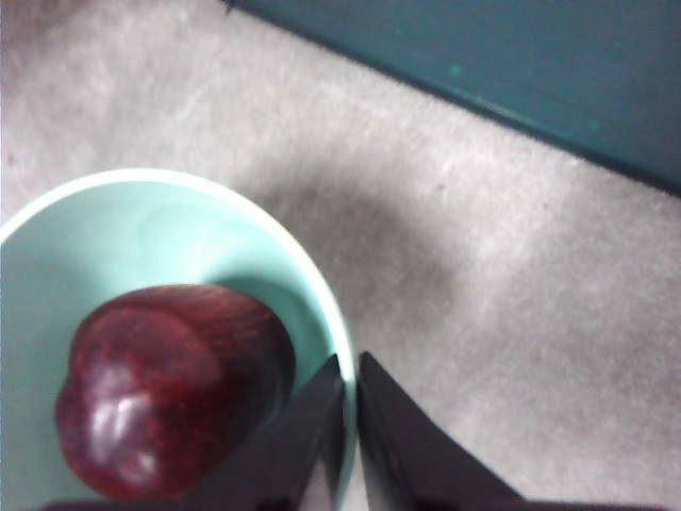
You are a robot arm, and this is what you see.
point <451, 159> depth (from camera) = 6.6 in
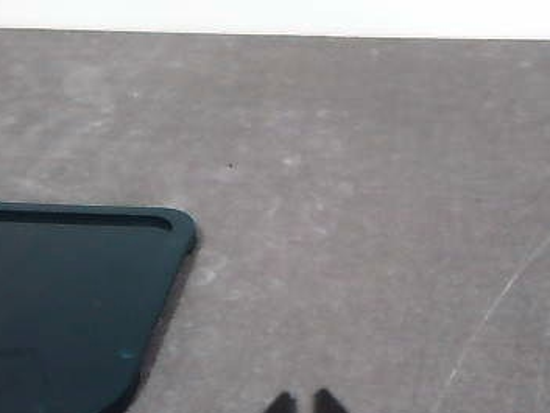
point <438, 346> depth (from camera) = 12.0 in
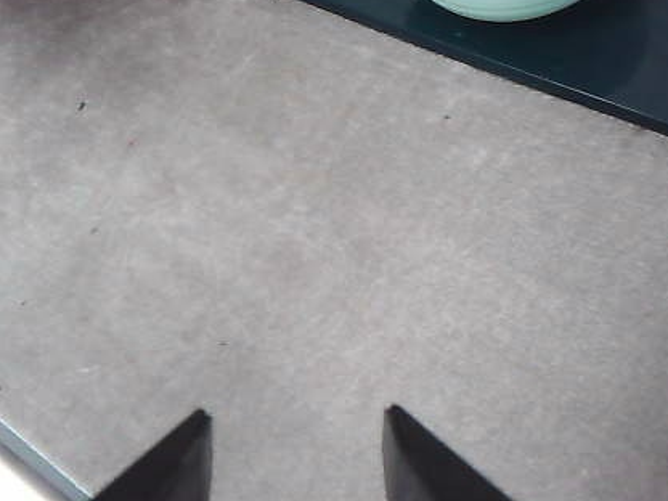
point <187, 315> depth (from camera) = 12.9 in
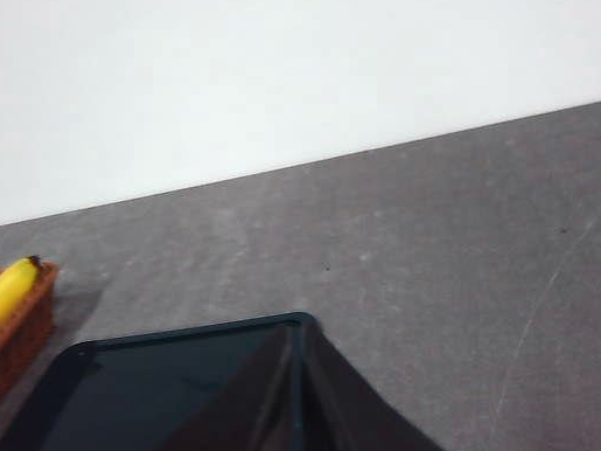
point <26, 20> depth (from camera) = 28.6 in
